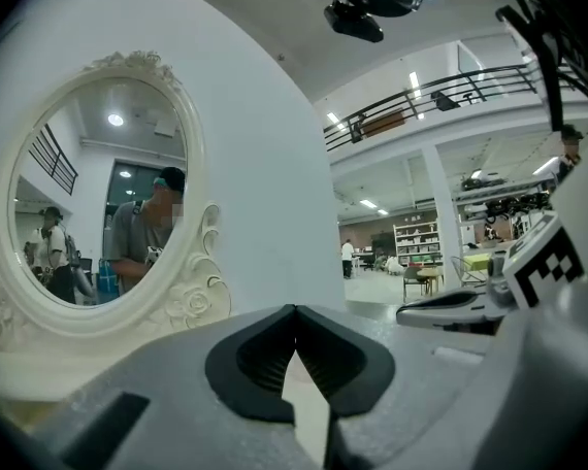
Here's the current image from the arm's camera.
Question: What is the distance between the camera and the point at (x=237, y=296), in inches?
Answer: 16.3 in

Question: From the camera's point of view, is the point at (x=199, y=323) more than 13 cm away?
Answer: yes

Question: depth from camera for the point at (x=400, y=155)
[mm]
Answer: 2242 mm

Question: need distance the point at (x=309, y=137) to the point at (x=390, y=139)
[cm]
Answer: 241.0 cm

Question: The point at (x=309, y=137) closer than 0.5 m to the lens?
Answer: no

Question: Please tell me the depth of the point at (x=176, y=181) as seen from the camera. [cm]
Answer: 29.7 cm

